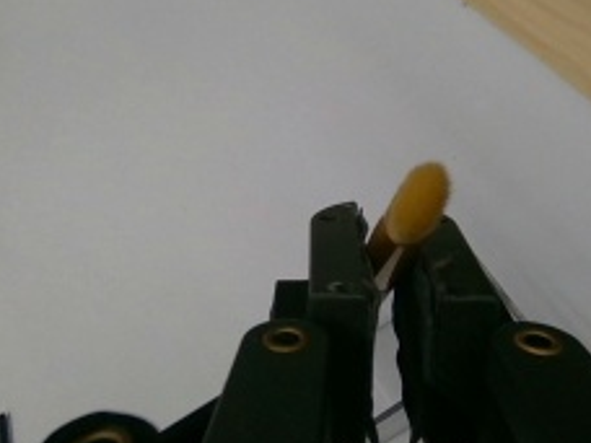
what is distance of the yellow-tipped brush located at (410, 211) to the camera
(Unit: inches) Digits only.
3.2
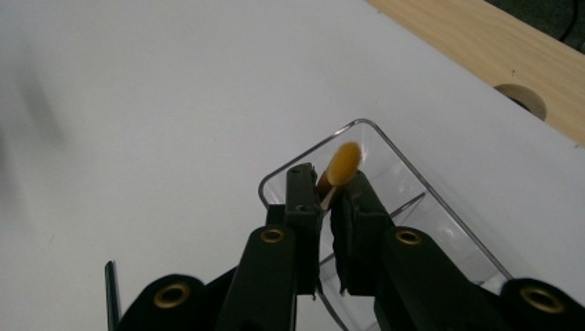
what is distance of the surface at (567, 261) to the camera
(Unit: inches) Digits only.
7.5
